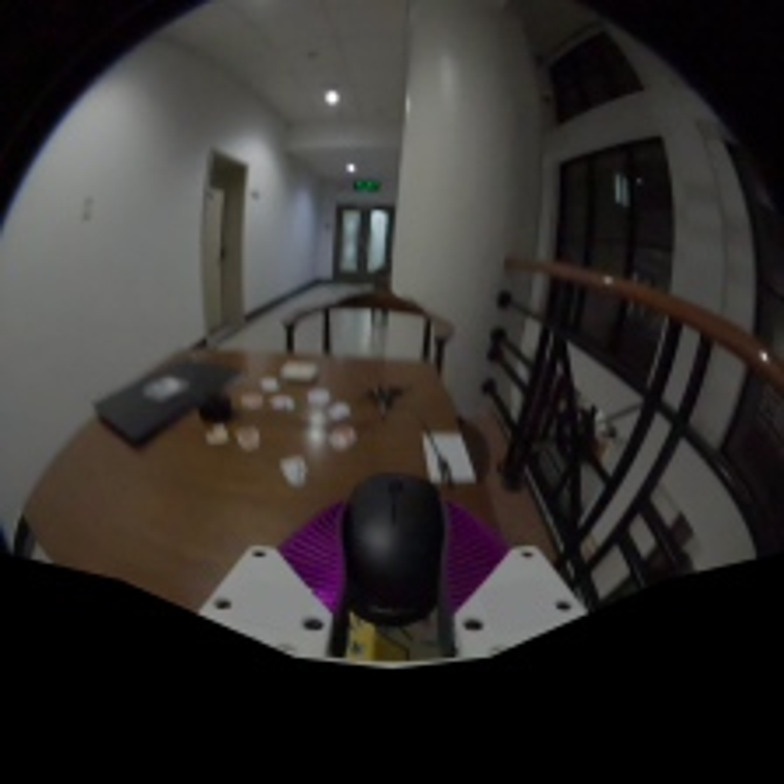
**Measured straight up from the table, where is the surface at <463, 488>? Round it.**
~0 centimeters

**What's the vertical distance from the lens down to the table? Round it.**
~26 centimeters

